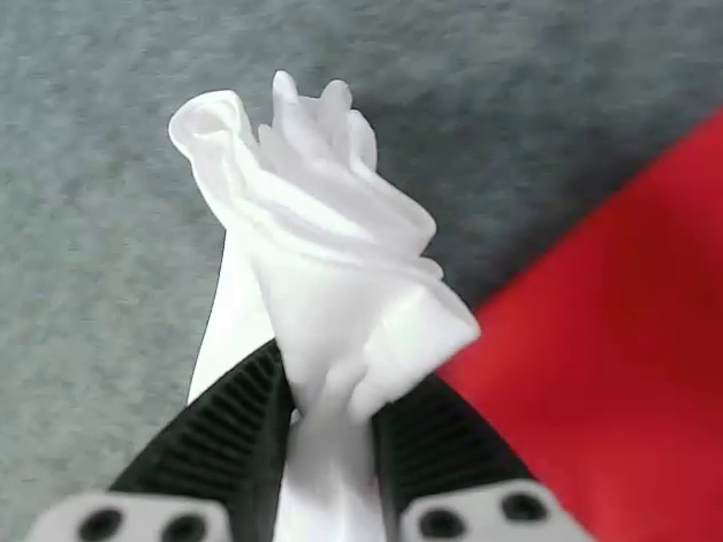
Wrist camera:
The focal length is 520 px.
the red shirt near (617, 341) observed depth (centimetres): 20
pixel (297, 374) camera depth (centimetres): 12
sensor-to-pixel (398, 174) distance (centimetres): 24
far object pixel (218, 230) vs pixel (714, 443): pixel (218, 230)
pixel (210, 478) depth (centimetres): 9
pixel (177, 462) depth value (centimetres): 9
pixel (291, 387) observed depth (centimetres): 12
